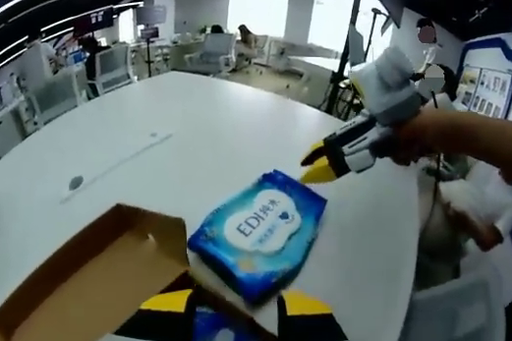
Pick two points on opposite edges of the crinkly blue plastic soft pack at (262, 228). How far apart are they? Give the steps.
True span ≈ 12.4 cm
Edges: (231, 198), (301, 265)
Apparent span = √((301 − 231)² + (265 − 198)²) = 97 px
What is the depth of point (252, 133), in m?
0.478
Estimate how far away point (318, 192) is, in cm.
35.5
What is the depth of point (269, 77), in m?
3.498
